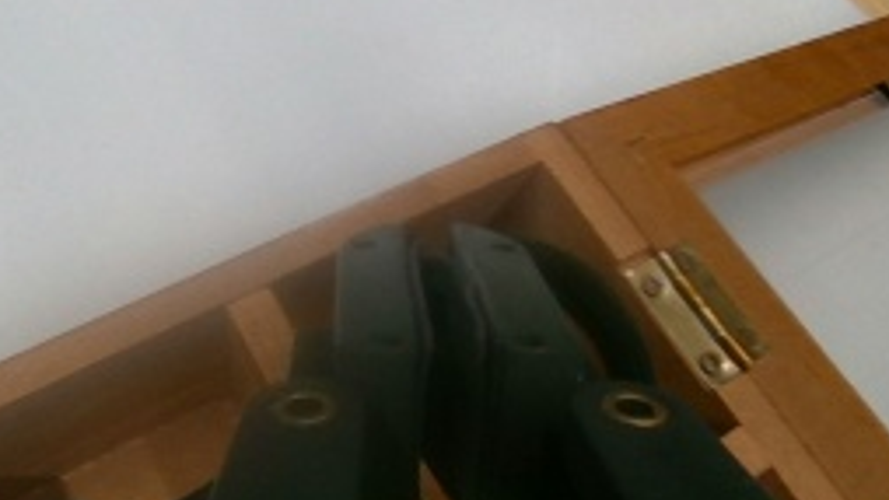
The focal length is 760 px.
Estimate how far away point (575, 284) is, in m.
0.106
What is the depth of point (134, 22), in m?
0.203
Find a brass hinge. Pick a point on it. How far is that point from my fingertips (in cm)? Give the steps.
Where the fingertips would meet: at (426, 313), depth: about 11.2 cm
Brass hinge: at (691, 305), depth: about 13.0 cm
Forward = object depth - fingertip depth = 13.0 - 11.2 = 1.8 cm
Right of the fingertips: about 4.7 cm
Down from the fingertips: about 0.0 cm
Straight-line distance = sqrt(forward^2 + right^2 + down^2) = sqrt(1.8^2 + 4.7^2 + 0.0^2) = 5.0 cm
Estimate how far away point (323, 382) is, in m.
0.078
